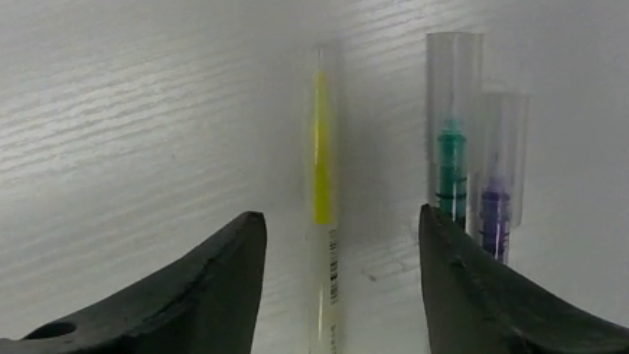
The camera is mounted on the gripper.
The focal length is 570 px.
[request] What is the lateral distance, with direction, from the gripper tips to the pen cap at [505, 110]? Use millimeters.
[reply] It comes to 50 mm to the right.
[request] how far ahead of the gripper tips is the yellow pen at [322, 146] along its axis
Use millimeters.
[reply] 30 mm.
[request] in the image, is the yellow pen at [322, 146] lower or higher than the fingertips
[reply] In the image, the yellow pen at [322, 146] appears higher than the fingertips.
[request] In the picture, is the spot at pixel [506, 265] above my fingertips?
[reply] No.
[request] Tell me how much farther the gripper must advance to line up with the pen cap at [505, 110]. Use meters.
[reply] About 0.040 m along the axis.
